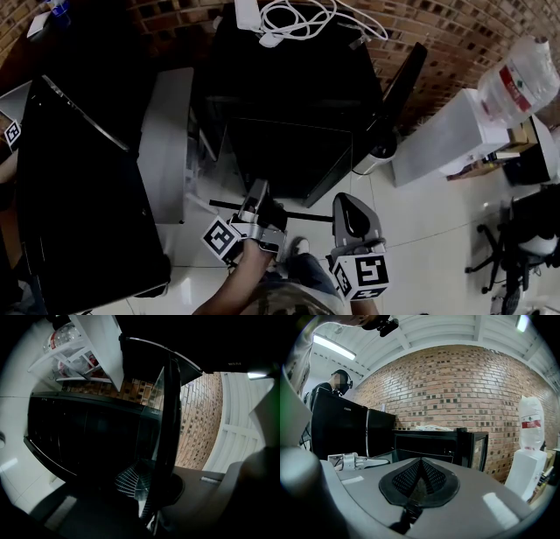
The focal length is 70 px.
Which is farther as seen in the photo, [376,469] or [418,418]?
[418,418]

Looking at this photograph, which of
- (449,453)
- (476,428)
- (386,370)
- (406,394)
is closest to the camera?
(449,453)

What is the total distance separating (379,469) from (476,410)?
2.602 ft

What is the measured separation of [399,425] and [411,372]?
30.72 inches

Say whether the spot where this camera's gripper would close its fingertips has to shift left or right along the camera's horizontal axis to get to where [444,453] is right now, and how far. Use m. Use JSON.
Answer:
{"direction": "right", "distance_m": 0.126}

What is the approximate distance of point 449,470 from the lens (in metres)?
0.066

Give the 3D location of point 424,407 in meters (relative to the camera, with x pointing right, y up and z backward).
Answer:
(0.048, 0.207, -0.719)

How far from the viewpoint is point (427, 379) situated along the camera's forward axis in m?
0.724

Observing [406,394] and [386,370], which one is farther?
[386,370]

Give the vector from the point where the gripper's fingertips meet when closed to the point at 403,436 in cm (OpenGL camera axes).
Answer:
(-8.1, -0.4, -23.4)

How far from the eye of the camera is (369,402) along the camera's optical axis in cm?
114.1

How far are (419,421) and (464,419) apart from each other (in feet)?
1.535

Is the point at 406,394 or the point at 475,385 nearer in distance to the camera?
the point at 475,385

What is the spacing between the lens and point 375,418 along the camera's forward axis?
0.559 m

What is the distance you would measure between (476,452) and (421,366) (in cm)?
115.9

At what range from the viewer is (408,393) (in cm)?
80.4

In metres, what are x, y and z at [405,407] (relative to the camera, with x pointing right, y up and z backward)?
(-0.182, 0.234, -0.805)

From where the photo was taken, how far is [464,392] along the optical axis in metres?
0.578

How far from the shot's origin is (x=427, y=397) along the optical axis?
712mm

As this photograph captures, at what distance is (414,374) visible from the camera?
796mm

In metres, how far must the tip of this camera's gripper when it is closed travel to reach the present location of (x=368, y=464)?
0.161

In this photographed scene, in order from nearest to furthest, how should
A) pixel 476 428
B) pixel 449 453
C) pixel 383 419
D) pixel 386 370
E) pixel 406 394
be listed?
pixel 449 453 < pixel 476 428 < pixel 383 419 < pixel 406 394 < pixel 386 370

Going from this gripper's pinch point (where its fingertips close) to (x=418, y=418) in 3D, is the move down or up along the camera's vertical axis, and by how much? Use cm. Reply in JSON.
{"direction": "up", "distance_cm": 13.9}

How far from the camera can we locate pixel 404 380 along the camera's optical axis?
84.9cm

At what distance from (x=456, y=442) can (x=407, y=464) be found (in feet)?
0.731

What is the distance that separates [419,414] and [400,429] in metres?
0.312

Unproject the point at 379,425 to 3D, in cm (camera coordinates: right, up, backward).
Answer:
(-41.1, 0.6, -61.4)
